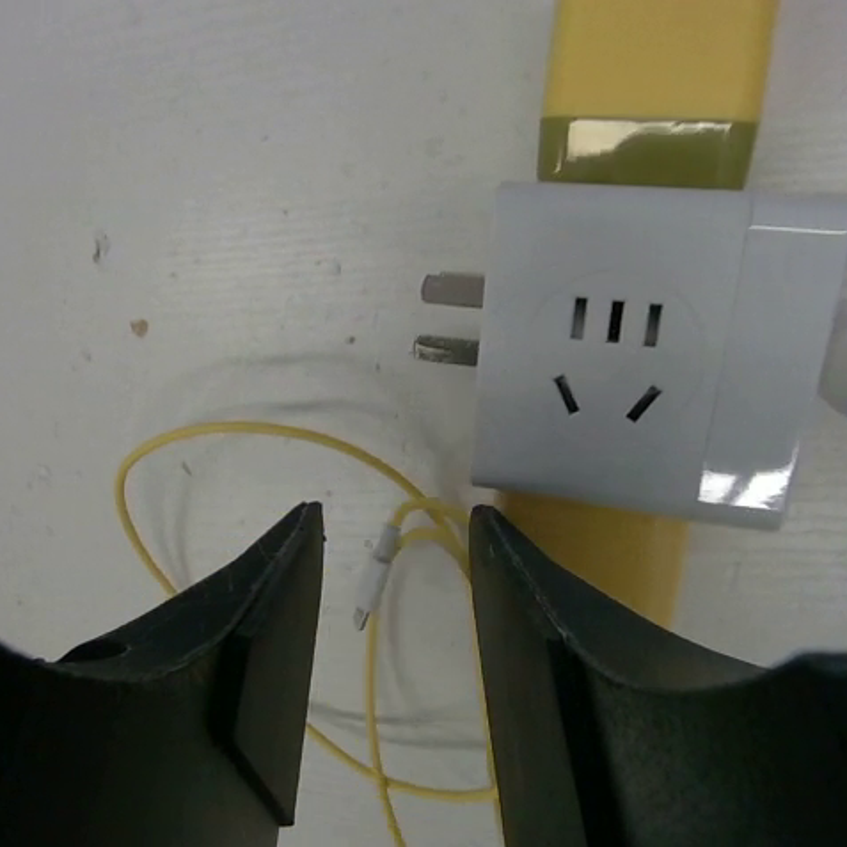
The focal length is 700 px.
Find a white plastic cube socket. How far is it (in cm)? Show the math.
Location: (657, 320)
Opposite edges: (484, 322), (820, 367)
Size in the image = √((820 − 484)² + (367 − 322)²) = 339 px
Physical size ≈ 5.7 cm
Depth = focal length × physical size / size in the image = 700 × 5.7 / 339 = 11.8 cm
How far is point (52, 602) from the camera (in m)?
0.261
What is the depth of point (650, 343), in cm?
12.2
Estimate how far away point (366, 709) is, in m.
0.230
